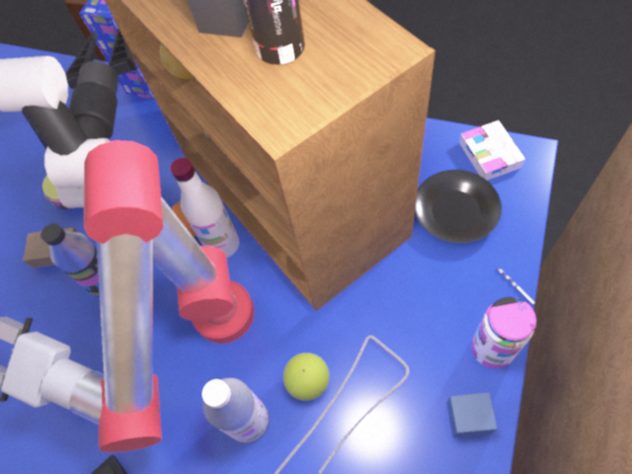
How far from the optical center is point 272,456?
0.776m

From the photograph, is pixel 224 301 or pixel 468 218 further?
pixel 468 218

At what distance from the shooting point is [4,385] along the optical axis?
720 millimetres

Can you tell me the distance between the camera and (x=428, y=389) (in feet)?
2.621

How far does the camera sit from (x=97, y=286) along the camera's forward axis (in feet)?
2.889

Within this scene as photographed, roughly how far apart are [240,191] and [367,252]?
0.710 feet

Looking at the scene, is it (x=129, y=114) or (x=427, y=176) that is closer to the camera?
(x=427, y=176)

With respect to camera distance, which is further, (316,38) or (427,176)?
(427,176)

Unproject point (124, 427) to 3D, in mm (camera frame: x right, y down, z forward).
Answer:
(-230, 229, 655)

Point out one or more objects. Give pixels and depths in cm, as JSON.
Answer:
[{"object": "jar", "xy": [503, 332], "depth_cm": 68.9}, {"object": "box", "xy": [491, 150], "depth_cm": 95.4}, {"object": "bottle", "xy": [73, 256], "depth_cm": 80.4}]

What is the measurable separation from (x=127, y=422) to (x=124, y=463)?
17.7 cm

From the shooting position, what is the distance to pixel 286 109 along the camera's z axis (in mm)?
542

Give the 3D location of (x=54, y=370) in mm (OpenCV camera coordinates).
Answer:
(-338, 173, 703)

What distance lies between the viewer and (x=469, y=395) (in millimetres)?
745

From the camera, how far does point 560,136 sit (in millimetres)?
2025

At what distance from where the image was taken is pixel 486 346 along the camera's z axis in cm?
74.2

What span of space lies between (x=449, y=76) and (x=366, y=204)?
5.543 ft

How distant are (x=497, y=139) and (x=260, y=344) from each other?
544mm
